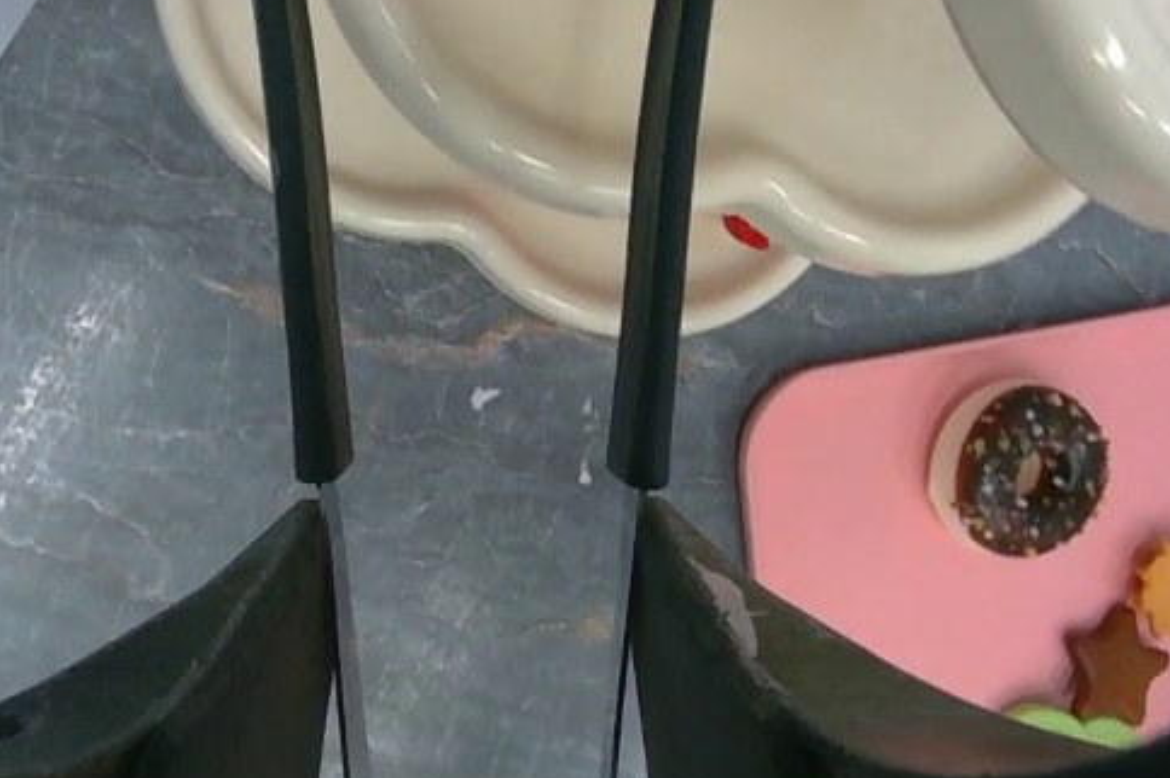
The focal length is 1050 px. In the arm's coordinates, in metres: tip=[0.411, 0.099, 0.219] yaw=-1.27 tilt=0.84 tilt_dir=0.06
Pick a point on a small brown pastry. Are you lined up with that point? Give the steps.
Small brown pastry: at (1115, 663)
Going straight down, the gripper lands at: (331, 399)
Offset right in the picture: about 0.320 m
Offset up in the picture: about -0.120 m
Picture right, in the arm's axes = (cos(yaw), sin(yaw)) = (cos(-1.27), sin(-1.27)) = (0.296, -0.955)
Picture up, in the arm's axes = (-sin(yaw), cos(yaw)) = (0.955, 0.296)
Move = offset right * picture right + offset up * picture up = 0.320 * (0.296, -0.955) + (-0.120) * (0.955, 0.296) = (-0.020, -0.341) m
Target = tip + move = (0.411, 0.099) + (-0.020, -0.341) = (0.391, -0.242) m
Distance to move = sqrt((-0.020)^2 + (-0.341)^2) = 0.342 m
Lined up (within 0.02 m)? 0.342 >= 0.02, so no
